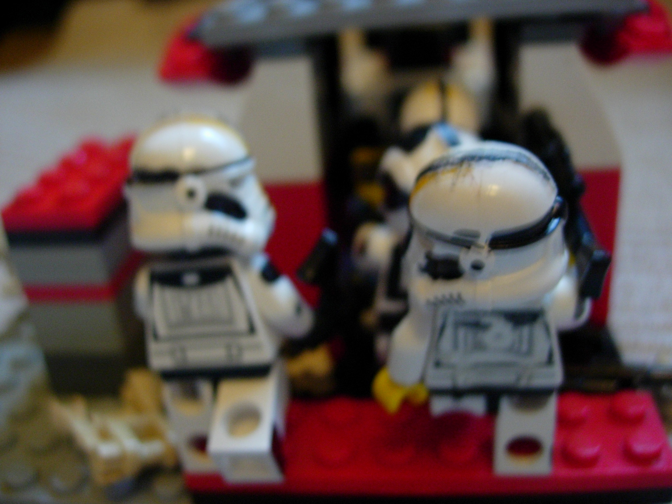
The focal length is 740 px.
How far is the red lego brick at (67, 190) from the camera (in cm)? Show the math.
Endpoints: (8, 232), (132, 137)
Actual size ≈ 2.8 cm
Apparent size = √((132 - 8)² + (232 - 137)²) = 156 px
Depth = focal length · actual size / apparent size = 740 · 2.8 / 156 = 13.3 cm
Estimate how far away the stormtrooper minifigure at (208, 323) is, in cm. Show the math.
Endpoints: (178, 116), (266, 484)
Actual size ≈ 4.6 cm
Apparent size = √((266 - 178)² + (484 - 116)²) = 378 px
Depth = focal length · actual size / apparent size = 740 · 4.6 / 378 = 9.0 cm
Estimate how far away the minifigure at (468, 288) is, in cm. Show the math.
Endpoints: (552, 177), (497, 474)
Actual size ≈ 3.5 cm
Apparent size = √((552 - 497)² + (474 - 177)²) = 302 px
Depth = focal length · actual size / apparent size = 740 · 3.5 / 302 = 8.6 cm
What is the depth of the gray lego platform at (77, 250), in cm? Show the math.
Endpoints: (13, 267), (128, 233)
Actual size ≈ 2.2 cm
Apparent size = √((128 - 13)² + (267 - 233)²) = 120 px
Depth = focal length · actual size / apparent size = 740 · 2.2 / 120 = 13.6 cm
